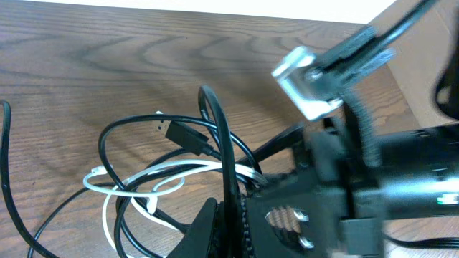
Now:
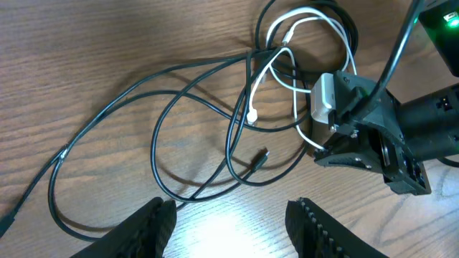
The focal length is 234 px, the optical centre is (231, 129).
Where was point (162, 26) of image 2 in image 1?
[83, 121]
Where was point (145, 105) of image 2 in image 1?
[53, 189]
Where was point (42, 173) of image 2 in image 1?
out of view
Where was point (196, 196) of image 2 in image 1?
out of view
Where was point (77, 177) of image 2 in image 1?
out of view
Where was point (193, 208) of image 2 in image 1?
out of view
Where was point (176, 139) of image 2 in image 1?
[78, 221]
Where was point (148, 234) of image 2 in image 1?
on the gripper
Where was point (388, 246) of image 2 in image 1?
out of view
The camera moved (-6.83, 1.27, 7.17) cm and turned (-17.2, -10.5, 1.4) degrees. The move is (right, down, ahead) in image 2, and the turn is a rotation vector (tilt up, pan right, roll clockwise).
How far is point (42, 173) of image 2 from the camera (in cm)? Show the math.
In image 1: out of view, so can't triangulate
Estimated depth: about 23.3 cm
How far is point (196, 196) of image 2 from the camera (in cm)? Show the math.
In image 1: out of view, so can't triangulate
Estimated depth: about 27.1 cm
